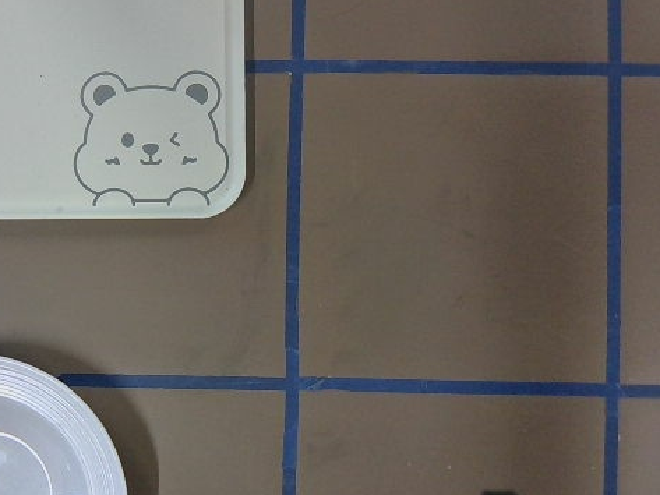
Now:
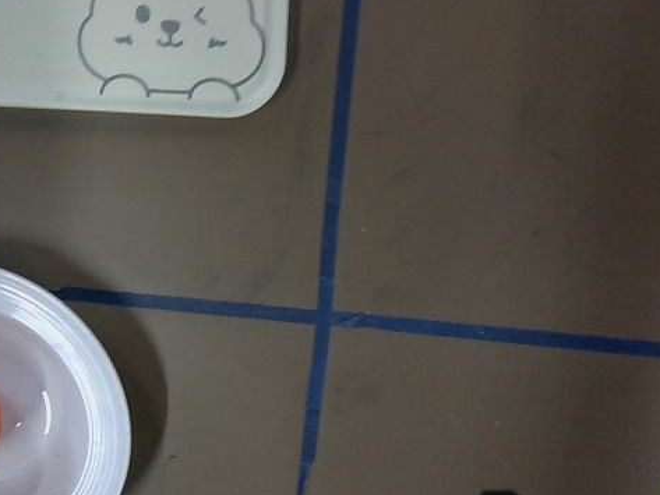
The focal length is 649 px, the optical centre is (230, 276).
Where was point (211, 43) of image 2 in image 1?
[184, 160]
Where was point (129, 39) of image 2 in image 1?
[116, 160]
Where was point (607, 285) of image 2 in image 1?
[524, 337]
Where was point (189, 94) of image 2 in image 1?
[168, 201]
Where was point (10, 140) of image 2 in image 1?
[14, 248]
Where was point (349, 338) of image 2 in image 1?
[316, 400]
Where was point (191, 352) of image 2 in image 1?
[179, 424]
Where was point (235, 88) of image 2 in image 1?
[205, 195]
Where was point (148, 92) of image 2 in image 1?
[134, 202]
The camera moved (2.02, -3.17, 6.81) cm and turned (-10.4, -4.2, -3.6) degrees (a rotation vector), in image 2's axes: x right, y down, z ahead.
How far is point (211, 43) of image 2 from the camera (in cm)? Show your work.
In image 1: (184, 160)
Lens distortion: small
With the camera's turn undone = (184, 160) rotated by (10.4, 4.2, 3.6) degrees = (242, 32)
Shift in x = 242 − 211 = 31 px
Pixels from centre = 242 − 230 = 12 px
Depth = (focal length × move right − pixels from centre × move ahead) ÷ shift = (649 × 2.02 − 12 × 6.81) ÷ 31 = (1310.98 − 81.72) ÷ 31 = 1229.26 ÷ 31 = 39.7 cm
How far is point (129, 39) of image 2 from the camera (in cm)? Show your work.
In image 1: (116, 160)
Lens distortion: small
With the camera's turn undone = (116, 160) rotated by (10.4, 4.2, 3.6) degrees = (172, 29)
Shift in x = 172 − 129 = 43 px
Pixels from centre = 172 − 230 = -58 px
Depth = (focal length × move right − pixels from centre × move ahead) ÷ shift = (649 × 2.02 − (-58) × 6.81) ÷ 43 = (1310.98 − (-394.98)) ÷ 43 = 1705.96 ÷ 43 = 39.7 cm
